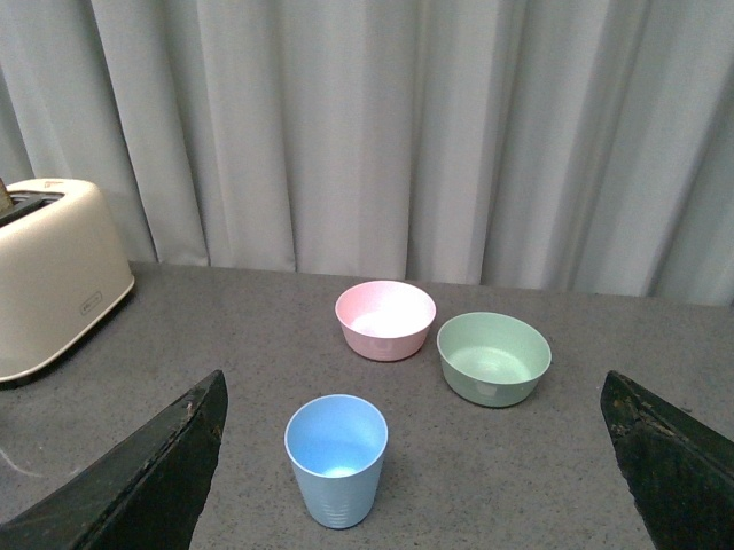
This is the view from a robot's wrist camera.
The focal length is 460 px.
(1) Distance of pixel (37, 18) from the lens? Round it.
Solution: 21 in
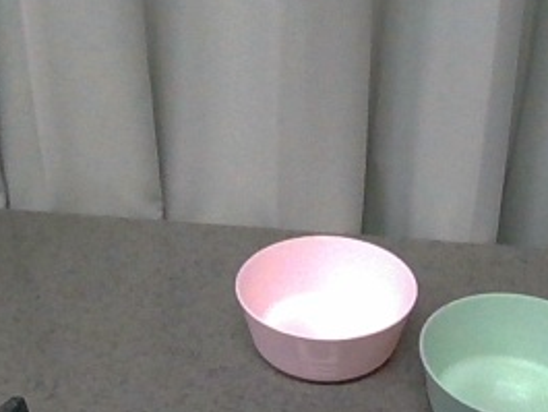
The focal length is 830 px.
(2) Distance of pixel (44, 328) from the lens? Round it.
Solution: 23 in
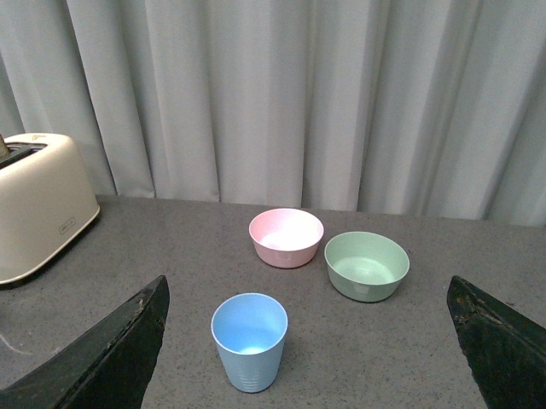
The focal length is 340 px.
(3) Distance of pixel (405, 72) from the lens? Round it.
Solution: 23 in
